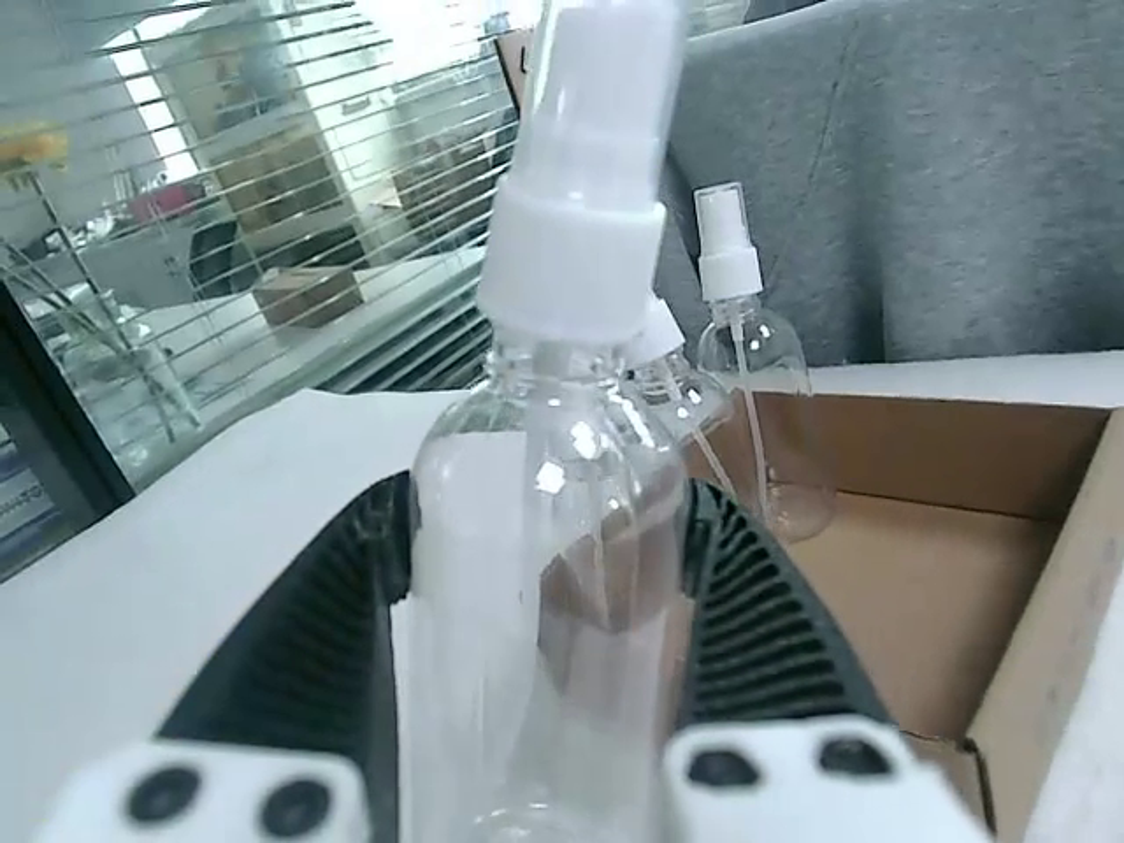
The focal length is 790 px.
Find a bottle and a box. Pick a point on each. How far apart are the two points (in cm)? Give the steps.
Bottle: pixel (750, 350), depth ≈ 31.6 cm
Box: pixel (966, 561), depth ≈ 32.0 cm
Offset in the image plane ≈ 12.2 cm
Depth offset = 32.0 − 31.6 = 0.4 cm
Straight-line distance = √(offset in the image plane² + depth offset²) = √(12.2² + 0.4²) = 12.2 cm
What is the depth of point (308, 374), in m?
0.98
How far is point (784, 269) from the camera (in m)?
0.48
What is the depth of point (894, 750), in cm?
8.2
